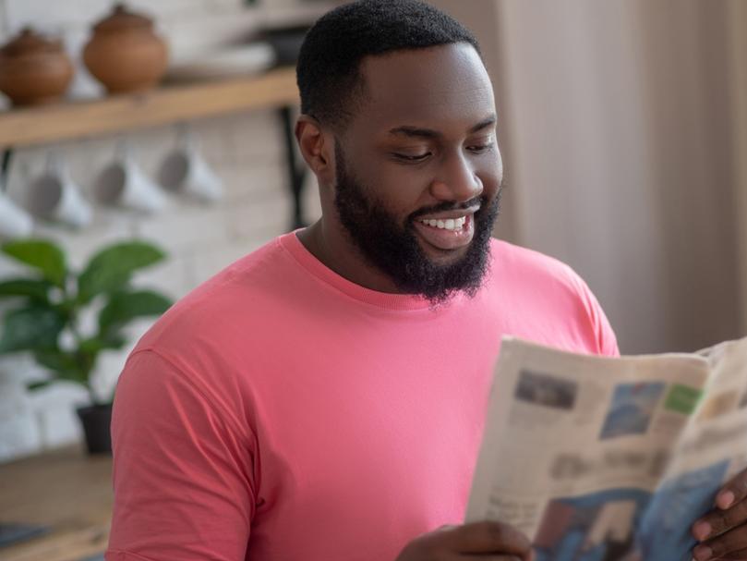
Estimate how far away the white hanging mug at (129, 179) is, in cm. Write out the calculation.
Edges: (116, 144), (165, 210)
Real size ≈ 15.7 cm
Size in pixels = √((165 − 116)² + (210 − 144)²) = 82 px
Focal length ≈ 1370 px
Depth = focal length × real size / size in pixels = 1370 × 15.7 / 82 = 262.3 cm
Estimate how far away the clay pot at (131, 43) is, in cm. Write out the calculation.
Edges: (121, 2), (121, 95)
Real size ≈ 16.7 cm
Size in pixels = 95 − 2 = 93 px
Depth = focal length × real size / size in pixels = 1370 × 16.7 / 93 = 246.0 cm
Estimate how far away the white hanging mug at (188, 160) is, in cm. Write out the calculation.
Edges: (176, 133), (218, 201)
Real size ≈ 16.2 cm
Size in pixels = √((218 − 176)² + (201 − 133)²) = 80 px
Depth = focal length × real size / size in pixels = 1370 × 16.2 / 80 = 277.4 cm
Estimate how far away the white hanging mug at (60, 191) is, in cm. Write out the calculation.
Edges: (48, 154), (91, 221)
Real size ≈ 14.8 cm
Size in pixels = √((91 − 48)² + (221 − 154)²) = 80 px
Depth = focal length × real size / size in pixels = 1370 × 14.8 / 80 = 253.4 cm
